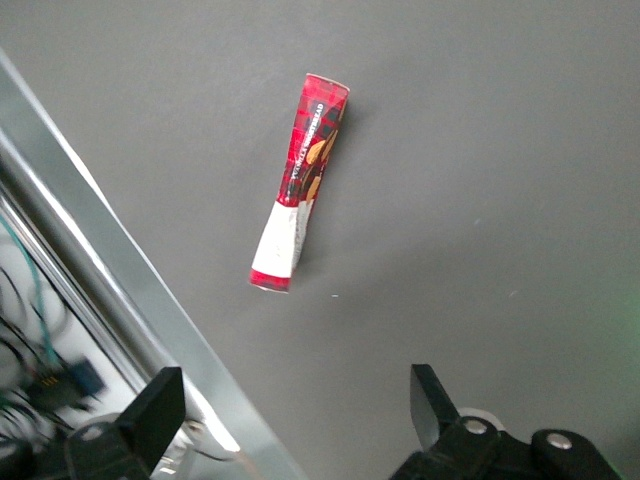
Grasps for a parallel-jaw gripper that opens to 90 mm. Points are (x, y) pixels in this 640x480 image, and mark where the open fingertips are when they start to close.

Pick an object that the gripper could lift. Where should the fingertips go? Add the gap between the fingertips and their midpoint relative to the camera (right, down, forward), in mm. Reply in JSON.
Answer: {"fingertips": [[270, 183], [314, 197]], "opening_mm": 46, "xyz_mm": [-30, -55, 390]}

